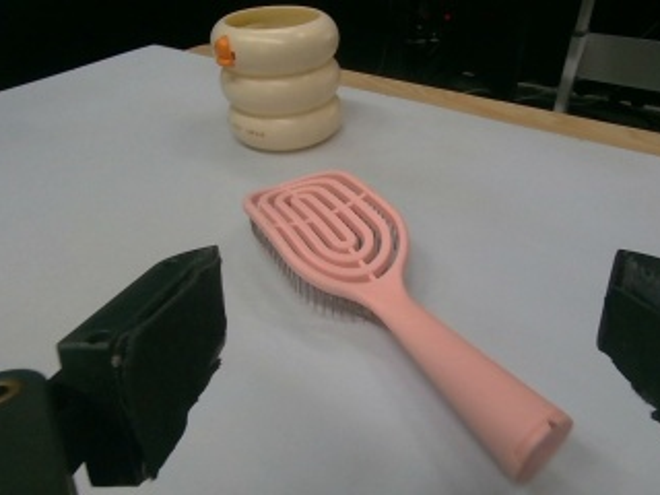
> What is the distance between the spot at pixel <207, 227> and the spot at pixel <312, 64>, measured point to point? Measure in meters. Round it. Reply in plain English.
The estimated distance from the spot at pixel <312, 64> to the spot at pixel <207, 227> is 0.15 meters.
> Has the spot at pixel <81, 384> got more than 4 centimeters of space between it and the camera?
Yes.
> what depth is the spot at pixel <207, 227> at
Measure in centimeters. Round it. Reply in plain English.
The distance from the camera to the spot at pixel <207, 227> is 32 centimeters.
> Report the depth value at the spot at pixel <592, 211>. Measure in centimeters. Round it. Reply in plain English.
The z-distance from the camera to the spot at pixel <592, 211> is 30 centimeters.
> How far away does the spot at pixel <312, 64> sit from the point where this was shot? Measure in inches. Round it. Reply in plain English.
The estimated depth of the spot at pixel <312, 64> from the camera is 14 inches.
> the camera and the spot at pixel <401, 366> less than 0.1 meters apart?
No.
